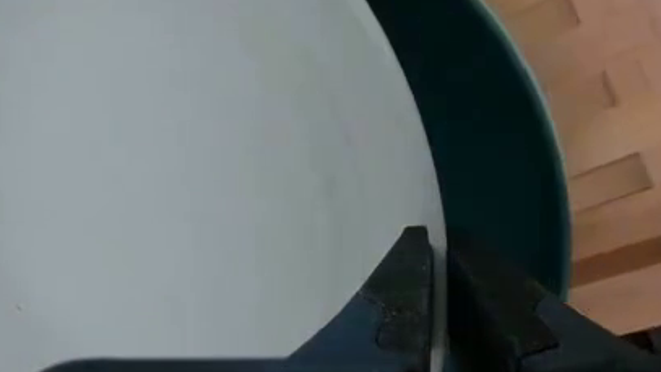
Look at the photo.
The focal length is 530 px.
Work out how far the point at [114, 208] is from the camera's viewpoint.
156 millimeters.
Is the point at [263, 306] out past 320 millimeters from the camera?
No.
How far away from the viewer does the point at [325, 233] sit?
132 millimeters.
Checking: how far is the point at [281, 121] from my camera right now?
129 millimeters.
